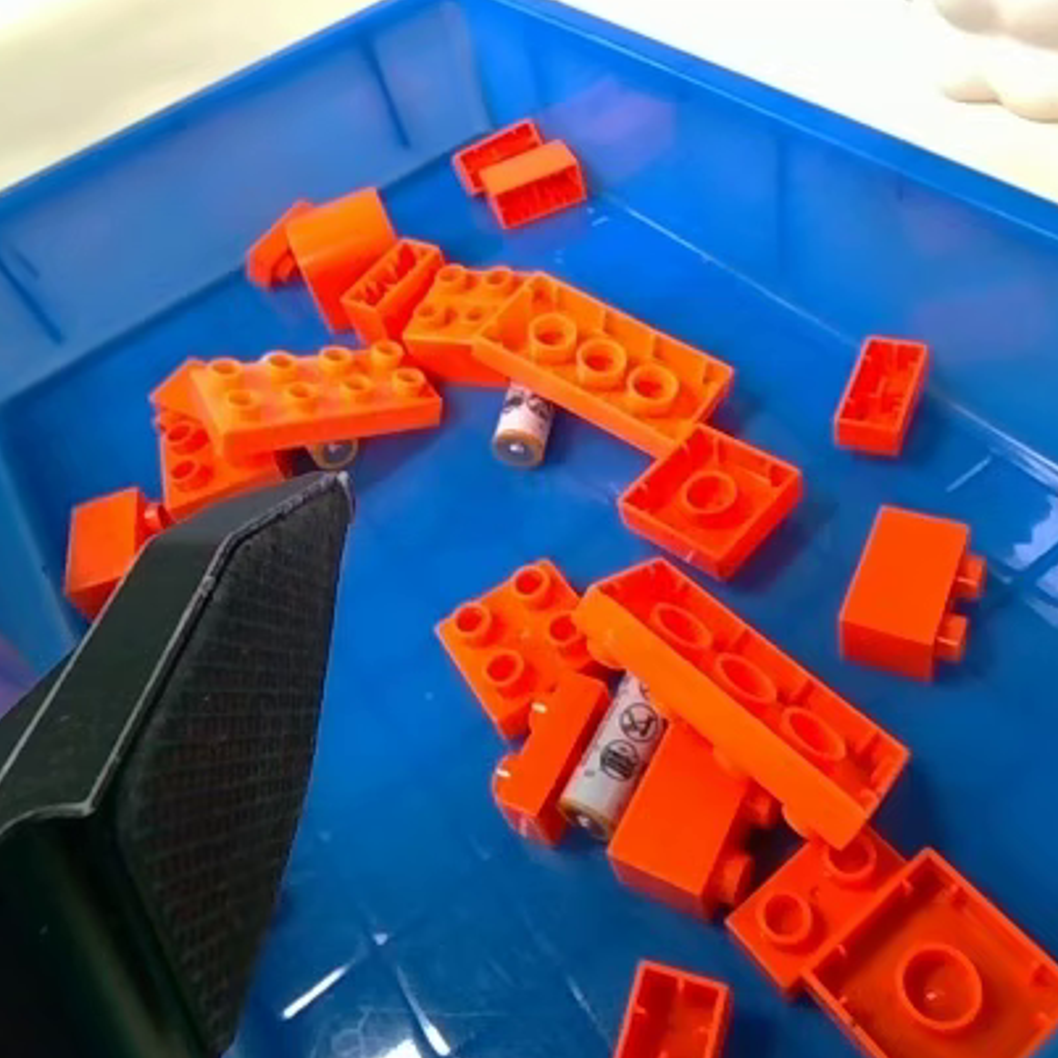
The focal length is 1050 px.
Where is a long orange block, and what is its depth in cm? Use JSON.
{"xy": [527, 782], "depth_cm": 19.3}
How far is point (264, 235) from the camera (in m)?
0.357
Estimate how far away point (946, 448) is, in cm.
23.8
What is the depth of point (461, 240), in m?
0.346
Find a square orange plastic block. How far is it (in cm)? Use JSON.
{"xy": [556, 340], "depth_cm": 26.9}
